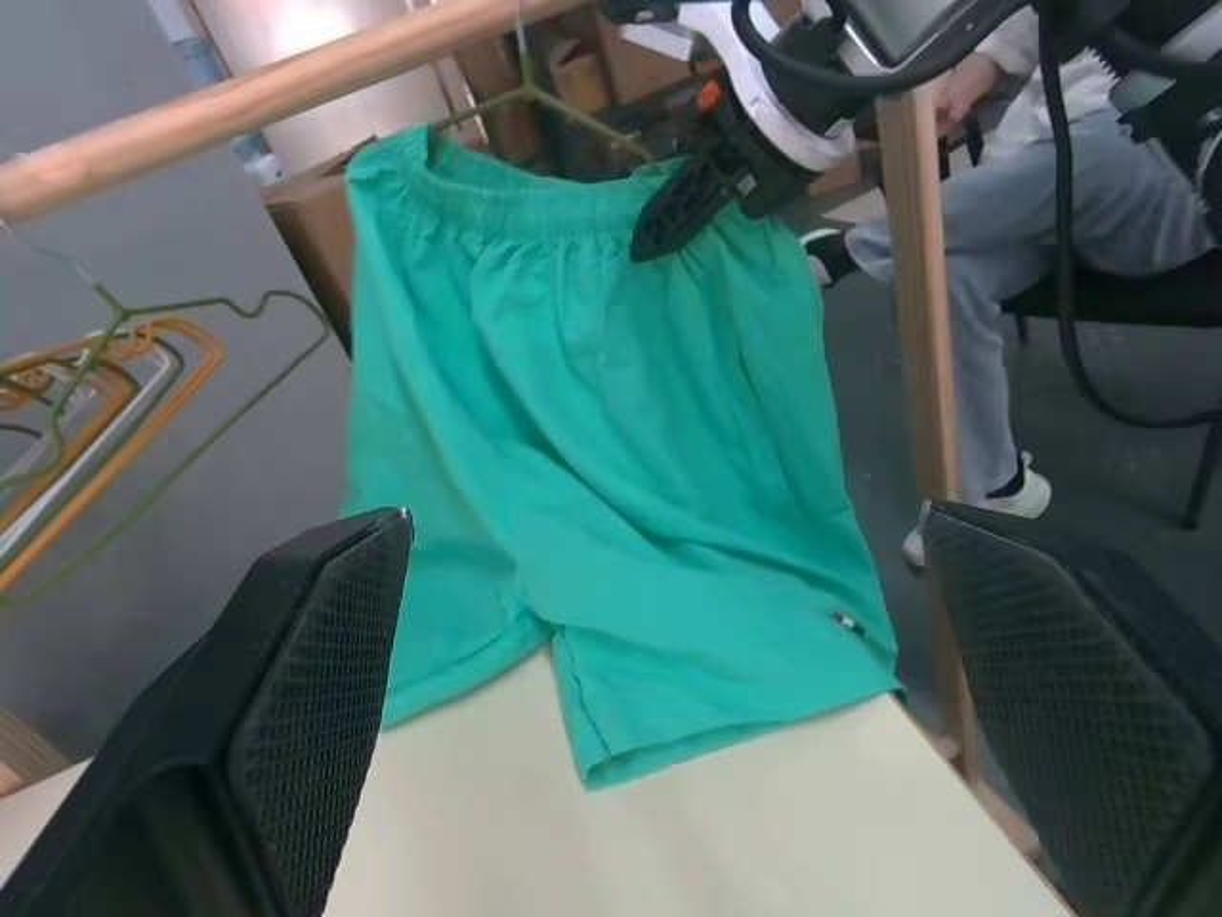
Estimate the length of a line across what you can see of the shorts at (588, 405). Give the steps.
Actual size ≈ 30.8 cm
Edges: (548, 179), (655, 769)
Apparent size = √((655 − 548)² + (769 − 179)²) = 600 px
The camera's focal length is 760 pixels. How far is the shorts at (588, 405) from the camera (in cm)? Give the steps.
Distance from the camera = focal length × actual size / apparent size = 760 × 30.8 / 600 = 39.0 cm
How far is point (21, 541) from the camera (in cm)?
40.8
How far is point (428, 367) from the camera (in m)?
0.39
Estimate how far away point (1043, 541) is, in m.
0.08
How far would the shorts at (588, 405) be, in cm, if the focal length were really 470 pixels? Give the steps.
Distance from the camera = focal length × actual size / apparent size = 470 × 30.8 / 600 = 24.1 cm
